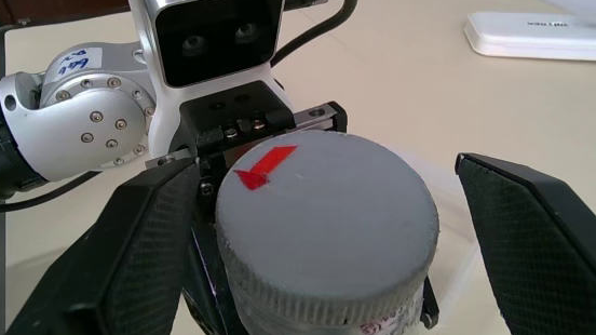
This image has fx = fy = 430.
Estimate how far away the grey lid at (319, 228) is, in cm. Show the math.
Physical span ≈ 4.5 cm
Edge pixels: (217, 228), (437, 228)
Span in pixels = 437 − 217 = 220 px
Depth = focal length × physical span ÷ span in pixels = 430 × 4.5 ÷ 220 = 8.8 cm
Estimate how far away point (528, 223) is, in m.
0.073
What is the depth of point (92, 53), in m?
0.218
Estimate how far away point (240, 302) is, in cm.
9.2
